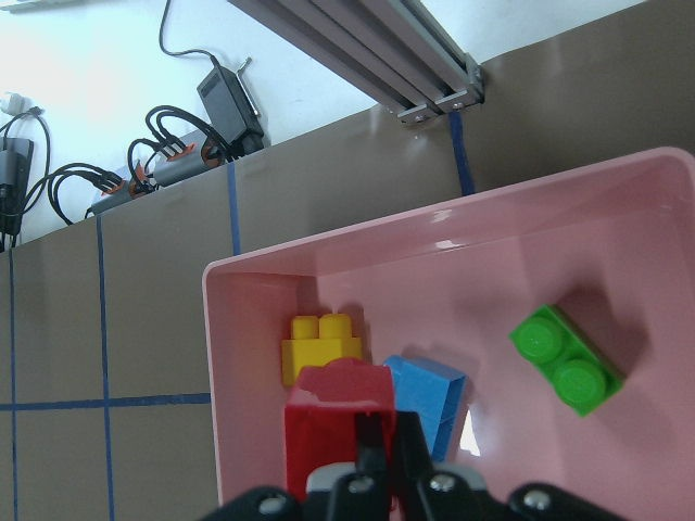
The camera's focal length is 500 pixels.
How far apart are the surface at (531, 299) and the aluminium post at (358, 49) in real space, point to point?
About 7.9 inches.
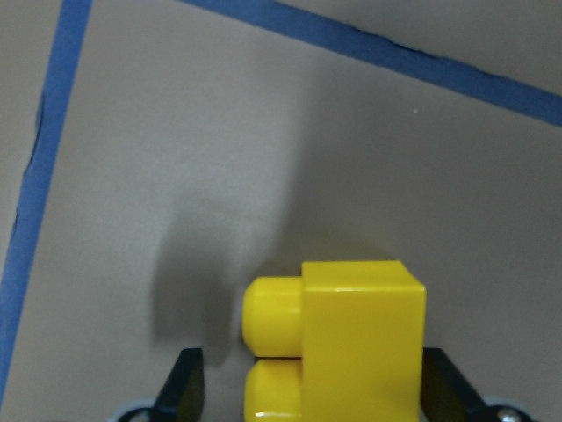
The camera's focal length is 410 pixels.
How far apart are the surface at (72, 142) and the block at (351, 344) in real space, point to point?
About 5.0 inches.
